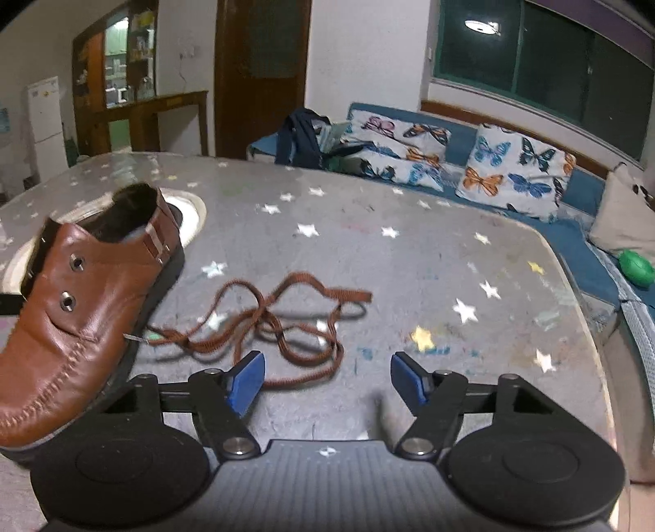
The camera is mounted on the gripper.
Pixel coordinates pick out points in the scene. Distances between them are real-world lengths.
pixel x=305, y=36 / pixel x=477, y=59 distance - 1.3 m
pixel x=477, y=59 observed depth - 1.7 m
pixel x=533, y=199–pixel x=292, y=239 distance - 1.5 m
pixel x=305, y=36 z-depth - 1.5 m
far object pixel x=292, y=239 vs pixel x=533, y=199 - pixel x=533, y=199
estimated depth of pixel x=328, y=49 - 1.6 m
